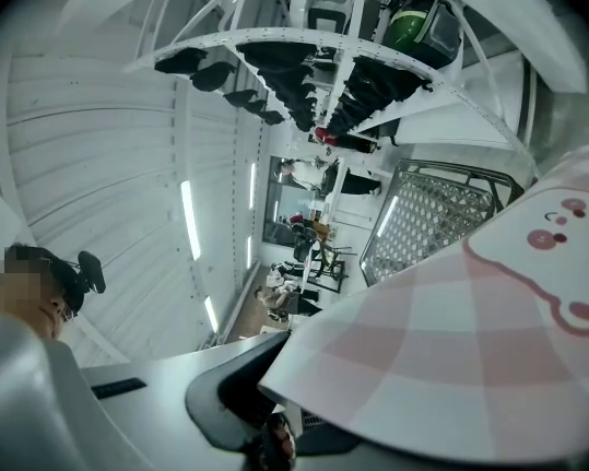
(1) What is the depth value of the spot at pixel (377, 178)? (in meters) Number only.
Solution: 2.359
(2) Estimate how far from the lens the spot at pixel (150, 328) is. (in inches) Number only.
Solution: 68.3
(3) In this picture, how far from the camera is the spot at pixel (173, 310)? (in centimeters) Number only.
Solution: 231.4
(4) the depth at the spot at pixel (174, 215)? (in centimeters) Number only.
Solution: 219.7
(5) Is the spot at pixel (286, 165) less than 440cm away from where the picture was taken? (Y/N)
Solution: Y
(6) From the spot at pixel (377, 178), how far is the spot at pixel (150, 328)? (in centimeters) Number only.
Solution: 416.3
